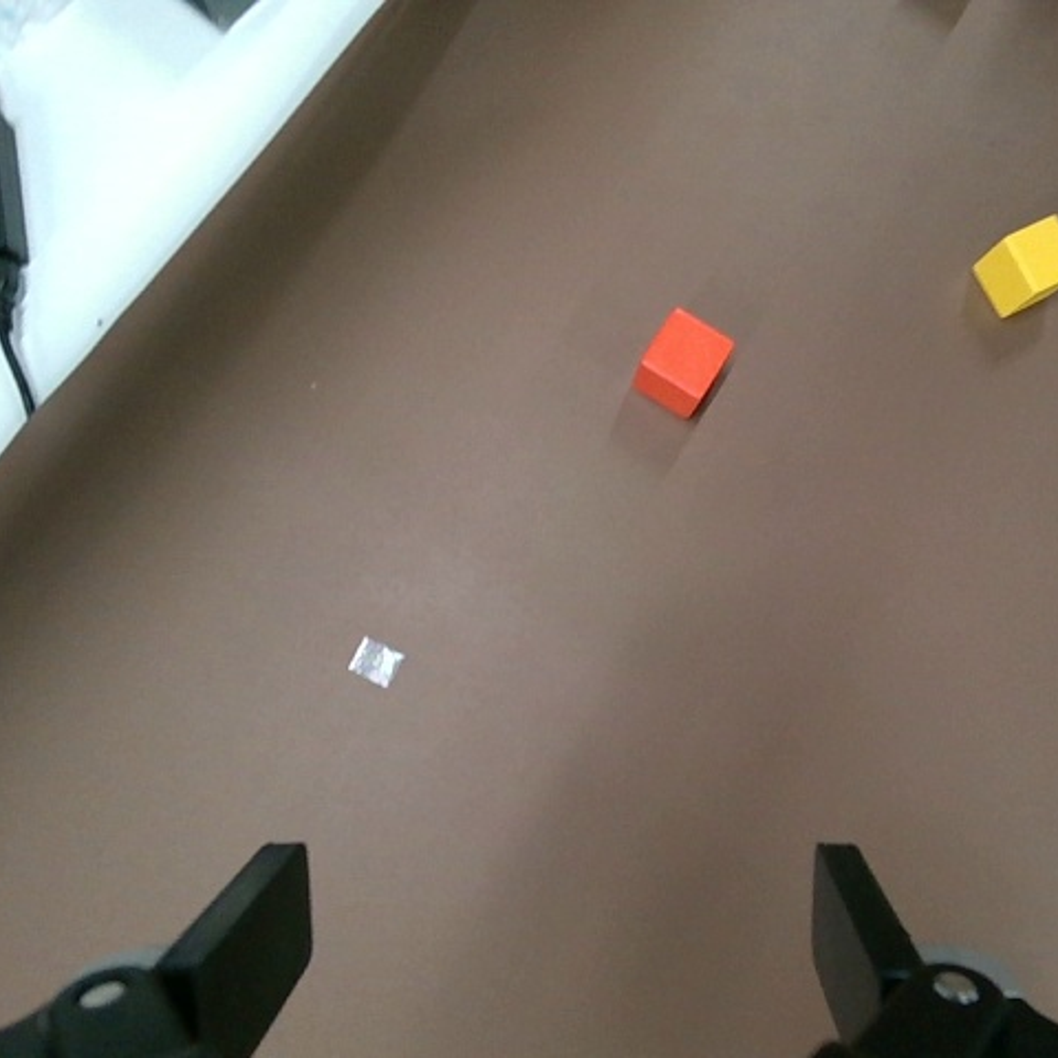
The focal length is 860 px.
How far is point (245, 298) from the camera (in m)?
0.599
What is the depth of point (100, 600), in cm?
55.6
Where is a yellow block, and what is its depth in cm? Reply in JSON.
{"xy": [1032, 263], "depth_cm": 62.5}
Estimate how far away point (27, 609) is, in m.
0.549
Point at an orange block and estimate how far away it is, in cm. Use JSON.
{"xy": [684, 362], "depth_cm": 58.6}
